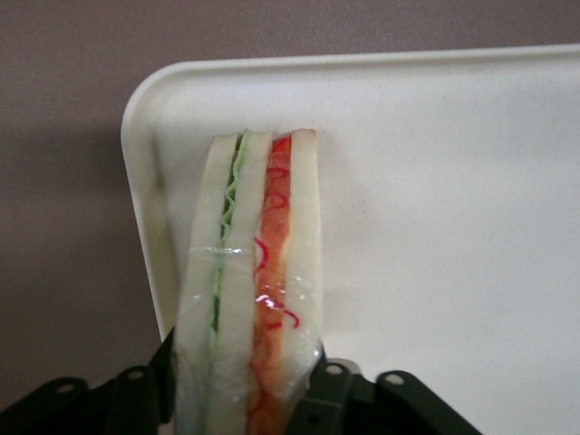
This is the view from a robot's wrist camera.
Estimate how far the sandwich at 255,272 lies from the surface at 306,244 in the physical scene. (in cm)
2.2 centimeters
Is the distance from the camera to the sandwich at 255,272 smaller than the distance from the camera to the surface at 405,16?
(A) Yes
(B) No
A
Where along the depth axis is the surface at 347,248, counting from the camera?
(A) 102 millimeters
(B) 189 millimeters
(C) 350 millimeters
B
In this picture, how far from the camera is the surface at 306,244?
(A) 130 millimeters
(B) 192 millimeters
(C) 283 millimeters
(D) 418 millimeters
A
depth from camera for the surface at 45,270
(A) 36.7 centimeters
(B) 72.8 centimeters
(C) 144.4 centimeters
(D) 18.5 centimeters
D
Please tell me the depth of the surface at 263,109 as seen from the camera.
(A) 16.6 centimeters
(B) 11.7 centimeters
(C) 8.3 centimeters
A
